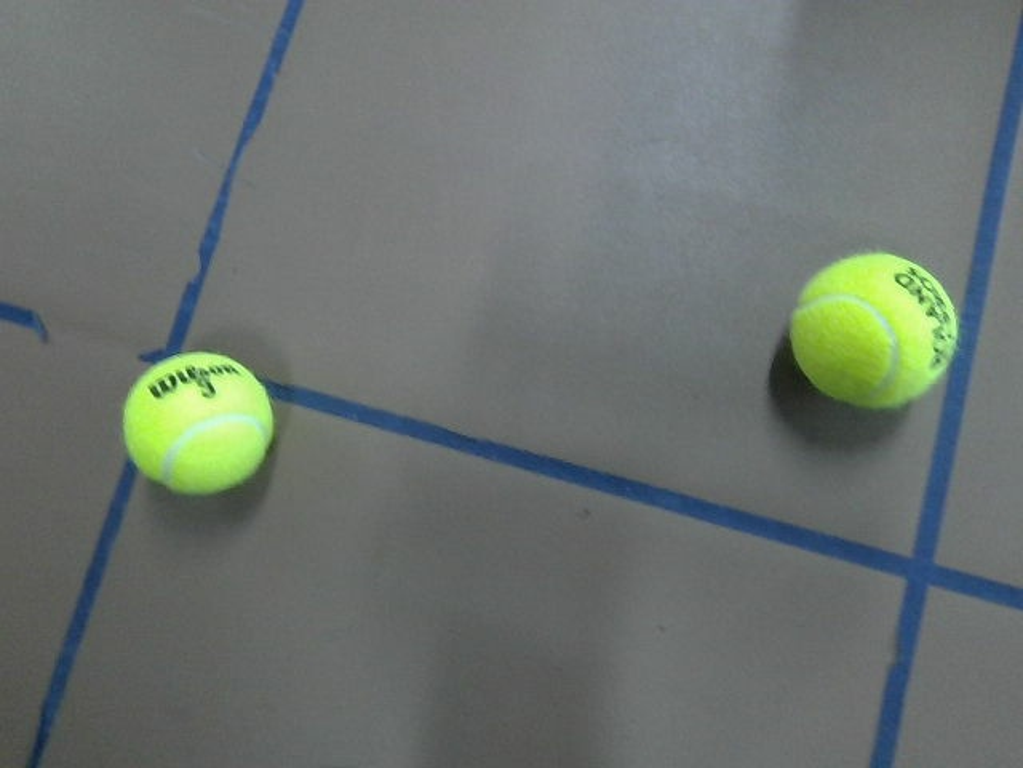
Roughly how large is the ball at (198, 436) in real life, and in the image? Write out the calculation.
True span ≈ 6.8 cm
Edge pixels: (198, 352), (198, 493)
Span in pixels = 493 - 352 = 141 px
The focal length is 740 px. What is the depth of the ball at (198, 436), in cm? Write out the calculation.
Distance from the camera = focal length × true span / span in pixels = 740 × 6.8 / 141 = 35.7 cm
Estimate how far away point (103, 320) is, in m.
0.422
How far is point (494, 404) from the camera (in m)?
0.388
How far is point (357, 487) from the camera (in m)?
0.390
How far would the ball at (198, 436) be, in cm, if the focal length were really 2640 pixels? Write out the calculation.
Distance from the camera = focal length × true span / span in pixels = 2640 × 6.8 / 141 = 127.3 cm
